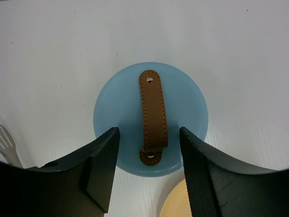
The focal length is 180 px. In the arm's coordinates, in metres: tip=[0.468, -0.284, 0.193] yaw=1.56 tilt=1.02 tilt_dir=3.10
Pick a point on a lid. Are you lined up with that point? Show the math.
Lid: at (113, 104)
Going straight down, the gripper lands at: (148, 131)
Error right in the image ≈ -0.030 m
Error up in the image ≈ 0.025 m
Image right, in the arm's axes = (cos(yaw), sin(yaw)) = (cos(1.56), sin(1.56)) = (0.011, 1.000)
Image up, in the arm's axes = (-sin(yaw), cos(yaw)) = (-1.000, 0.011)
Move = error right × image right + error up × image up = -0.030 × (0.011, 1.000) + 0.025 × (-1.000, 0.011) = (-0.025, -0.030) m
New position = tip + move = (0.468, -0.284) + (-0.025, -0.030) = (0.443, -0.314) m
Distance to move = √((-0.025)² + (-0.030)²) = 0.039 m
Lined up (within 0.02 m)? 0.039 ≥ 0.02, so no
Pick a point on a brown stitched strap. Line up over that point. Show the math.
Brown stitched strap: at (153, 109)
Going straight down, the gripper lands at: (148, 131)
Error right in the image ≈ 0.004 m
Error up in the image ≈ 0.018 m
Image right, in the arm's axes = (cos(yaw), sin(yaw)) = (cos(1.56), sin(1.56)) = (0.011, 1.000)
Image up, in the arm's axes = (-sin(yaw), cos(yaw)) = (-1.000, 0.011)
Move = error right × image right + error up × image up = 0.004 × (0.011, 1.000) + 0.018 × (-1.000, 0.011) = (-0.018, 0.004) m
New position = tip + move = (0.468, -0.284) + (-0.018, 0.004) = (0.450, -0.280) m
Distance to move = √((-0.018)² + 0.004²) = 0.018 m
Lined up before the move (within 0.02 m)? 0.018 < 0.02, so yes
